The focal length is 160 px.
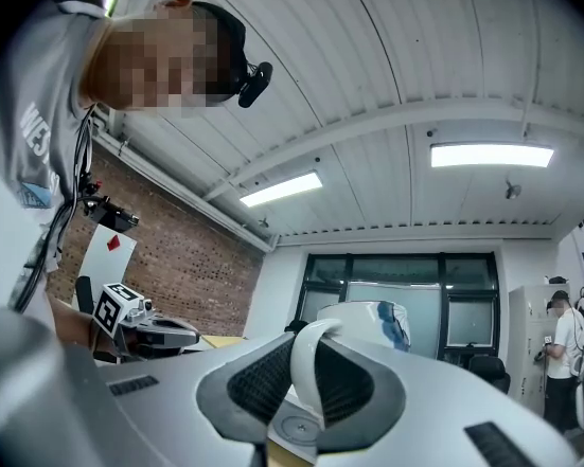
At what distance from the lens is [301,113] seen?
55.04 inches

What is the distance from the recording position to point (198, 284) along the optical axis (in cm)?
274.7

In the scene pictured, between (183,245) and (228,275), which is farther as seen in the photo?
(228,275)

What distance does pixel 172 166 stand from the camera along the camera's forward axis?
248.6 centimetres

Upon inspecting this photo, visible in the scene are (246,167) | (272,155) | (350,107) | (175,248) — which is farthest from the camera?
(175,248)

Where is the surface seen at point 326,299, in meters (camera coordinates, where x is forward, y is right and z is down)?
(3.001, 0.696, 1.318)

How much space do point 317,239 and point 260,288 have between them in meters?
1.79

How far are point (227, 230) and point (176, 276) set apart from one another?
1.38 m

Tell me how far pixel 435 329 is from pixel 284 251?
3367 millimetres

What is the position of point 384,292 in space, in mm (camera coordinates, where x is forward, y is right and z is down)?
(2434, 1621, 1023)

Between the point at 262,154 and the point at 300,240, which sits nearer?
the point at 262,154

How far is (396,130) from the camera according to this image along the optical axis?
48.36 inches

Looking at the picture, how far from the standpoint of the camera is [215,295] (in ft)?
9.74

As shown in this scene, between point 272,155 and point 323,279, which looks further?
point 323,279

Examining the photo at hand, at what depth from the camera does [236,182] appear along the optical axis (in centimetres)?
224.1

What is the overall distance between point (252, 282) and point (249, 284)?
0.11 metres

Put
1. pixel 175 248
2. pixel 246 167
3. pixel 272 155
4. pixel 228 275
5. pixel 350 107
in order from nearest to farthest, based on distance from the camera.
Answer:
pixel 350 107
pixel 272 155
pixel 246 167
pixel 175 248
pixel 228 275

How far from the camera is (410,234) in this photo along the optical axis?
224.8cm

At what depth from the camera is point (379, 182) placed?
1821 mm

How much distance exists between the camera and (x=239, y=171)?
2217 millimetres

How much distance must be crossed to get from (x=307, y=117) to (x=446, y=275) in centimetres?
305.7

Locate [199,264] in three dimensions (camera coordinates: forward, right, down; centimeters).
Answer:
(281.5, -175.5, 54.6)

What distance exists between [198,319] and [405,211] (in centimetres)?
404.2
